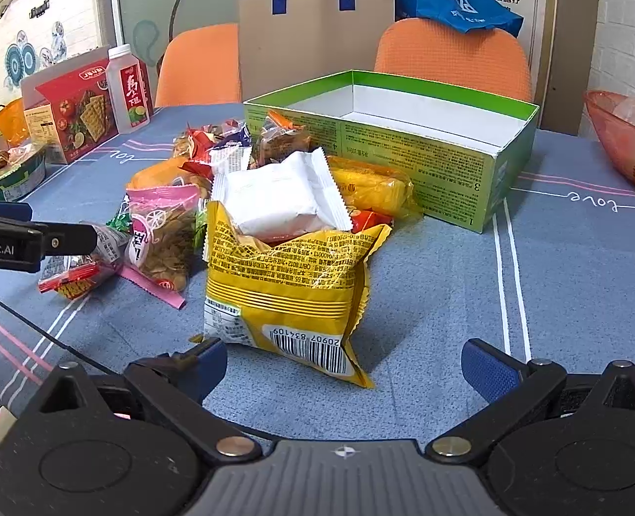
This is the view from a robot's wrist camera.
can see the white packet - Y
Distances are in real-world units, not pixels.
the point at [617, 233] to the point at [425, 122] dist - 284mm
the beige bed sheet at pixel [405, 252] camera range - Not found
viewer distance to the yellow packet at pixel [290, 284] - 160mm
